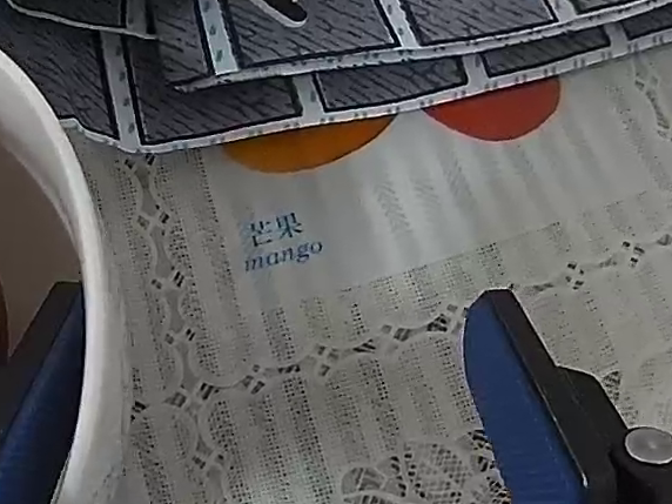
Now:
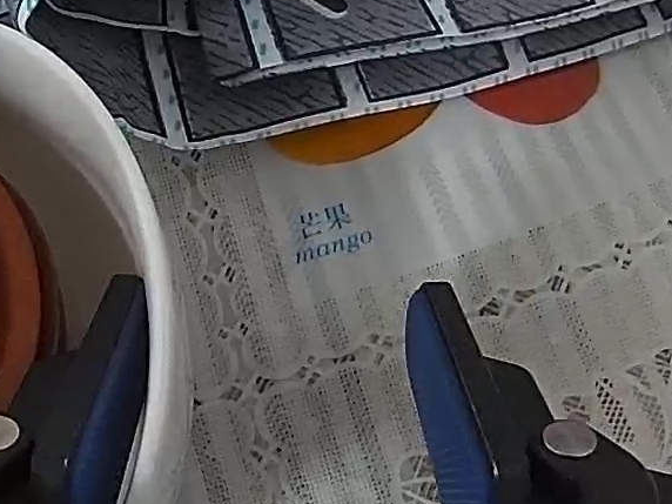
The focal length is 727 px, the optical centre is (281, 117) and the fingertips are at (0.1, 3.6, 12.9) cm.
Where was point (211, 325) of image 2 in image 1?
[158, 329]
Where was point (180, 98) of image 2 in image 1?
[135, 100]
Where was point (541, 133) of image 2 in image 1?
[498, 149]
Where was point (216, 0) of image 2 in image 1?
[175, 4]
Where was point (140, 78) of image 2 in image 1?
[95, 79]
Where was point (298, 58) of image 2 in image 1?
[254, 65]
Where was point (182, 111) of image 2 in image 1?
[136, 113]
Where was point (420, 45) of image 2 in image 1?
[377, 57]
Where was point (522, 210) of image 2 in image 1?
[475, 226]
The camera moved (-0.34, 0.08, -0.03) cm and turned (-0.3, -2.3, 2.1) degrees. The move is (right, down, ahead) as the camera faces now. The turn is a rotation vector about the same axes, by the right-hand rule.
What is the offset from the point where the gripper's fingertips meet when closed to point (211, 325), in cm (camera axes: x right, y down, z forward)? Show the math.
Match in image 1: (158, 329)
Lens distortion: too large to triangulate
Depth ≈ 14.4 cm
Right of the camera ≈ -1.4 cm
Down from the camera ≈ 4.3 cm
Offset = (right, down, depth) − fingertips = (-1.4, 4.3, 14.4) − (0.1, 3.6, 12.9) = (-1.5, 0.7, 1.5) cm
Would closing now pinch that exact spot? maybe
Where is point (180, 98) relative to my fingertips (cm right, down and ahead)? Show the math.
Match in image 1: (135, 100)
Lens distortion: too large to triangulate
Depth ≈ 15.1 cm
Right of the camera = (x − centre x) × depth ÷ focal length = (180 − 281) × 15.1 ÷ 727 = -2.1 cm
Down from the camera = (y − centre y) × depth ÷ focal length = (98 − 117) × 15.1 ÷ 727 = -0.4 cm
Offset = (right, down, depth) − fingertips = (-2.1, -0.4, 15.1) − (0.1, 3.6, 12.9) = (-2.2, -4.0, 2.2) cm
Would closing now pinch that exact spot? no
